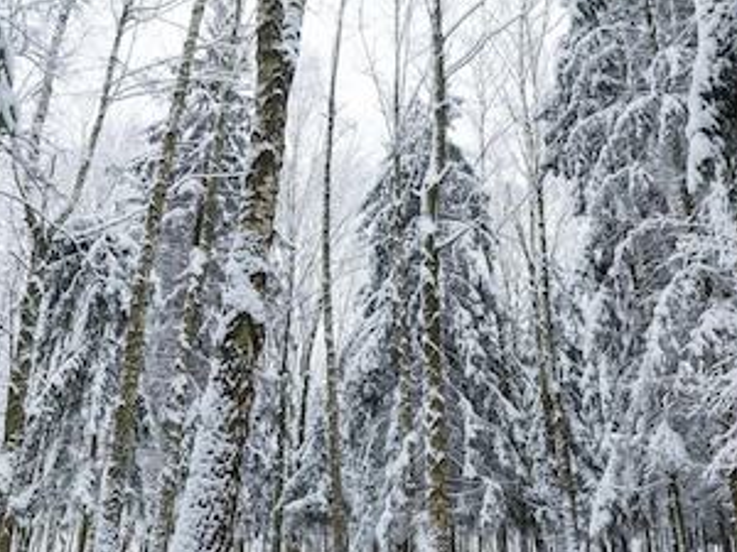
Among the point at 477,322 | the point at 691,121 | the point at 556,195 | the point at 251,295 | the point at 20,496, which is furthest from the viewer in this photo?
the point at 556,195

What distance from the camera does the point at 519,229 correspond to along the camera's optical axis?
1774 centimetres

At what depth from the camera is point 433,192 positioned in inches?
428

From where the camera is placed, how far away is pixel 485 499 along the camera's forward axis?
1420cm

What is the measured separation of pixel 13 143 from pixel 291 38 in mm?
3349

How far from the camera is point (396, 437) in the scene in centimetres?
1582

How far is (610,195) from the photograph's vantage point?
14147 mm

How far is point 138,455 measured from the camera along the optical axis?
646 inches

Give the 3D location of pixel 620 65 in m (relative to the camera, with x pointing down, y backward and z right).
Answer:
(-4.85, -14.87, 5.94)

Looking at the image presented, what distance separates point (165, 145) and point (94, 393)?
732 cm

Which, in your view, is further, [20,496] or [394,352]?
[394,352]

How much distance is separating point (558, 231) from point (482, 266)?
4332mm

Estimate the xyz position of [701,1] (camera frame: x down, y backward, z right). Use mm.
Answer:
(-2591, -6087, 3199)

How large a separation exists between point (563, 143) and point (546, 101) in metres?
1.07

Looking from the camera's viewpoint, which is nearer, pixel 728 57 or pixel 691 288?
pixel 728 57

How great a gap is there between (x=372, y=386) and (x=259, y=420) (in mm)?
4702

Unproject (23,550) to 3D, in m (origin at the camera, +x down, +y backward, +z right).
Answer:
(7.52, -16.88, -9.28)

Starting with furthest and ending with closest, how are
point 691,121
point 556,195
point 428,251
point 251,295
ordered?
point 556,195 > point 428,251 > point 691,121 > point 251,295

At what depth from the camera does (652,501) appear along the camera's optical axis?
44.5 feet

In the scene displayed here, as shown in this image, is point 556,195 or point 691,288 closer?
point 691,288

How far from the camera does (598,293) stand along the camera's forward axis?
47.5 ft

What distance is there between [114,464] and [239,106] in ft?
28.2

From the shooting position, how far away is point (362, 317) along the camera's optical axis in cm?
1759
